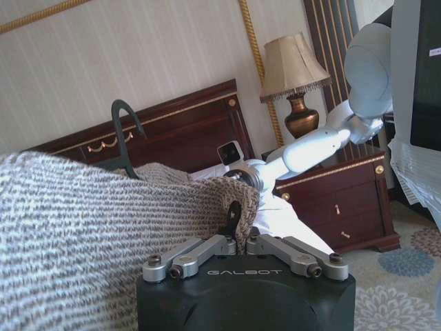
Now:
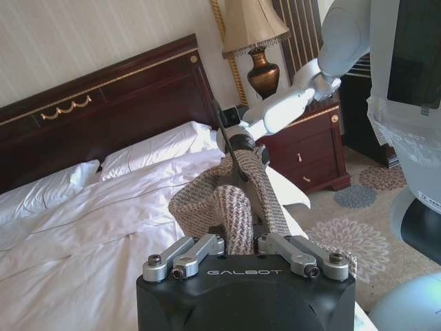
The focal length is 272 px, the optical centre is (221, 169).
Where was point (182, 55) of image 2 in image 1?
[221, 98]
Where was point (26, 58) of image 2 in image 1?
[83, 98]
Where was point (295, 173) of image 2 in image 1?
[333, 227]
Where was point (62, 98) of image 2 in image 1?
[107, 133]
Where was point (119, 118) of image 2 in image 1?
[156, 155]
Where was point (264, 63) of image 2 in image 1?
[302, 108]
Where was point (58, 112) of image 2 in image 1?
[103, 145]
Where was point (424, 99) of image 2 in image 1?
out of view
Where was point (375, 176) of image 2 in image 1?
[432, 239]
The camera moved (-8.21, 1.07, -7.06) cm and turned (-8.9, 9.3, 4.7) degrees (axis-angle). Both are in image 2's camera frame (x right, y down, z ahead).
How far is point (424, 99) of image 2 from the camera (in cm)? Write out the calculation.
Match in image 1: out of view, so can't triangulate
Depth ≈ 31.3 cm
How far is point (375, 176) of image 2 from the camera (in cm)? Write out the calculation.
Match in image 1: (432, 239)
Lens distortion: small
Without the rotation = (432, 239) rotated by (8.9, -9.3, -4.7) degrees = (368, 177)
Parallax in x = 368 − 375 = -7 px, too small to triangulate
Depth ≈ 180.3 cm
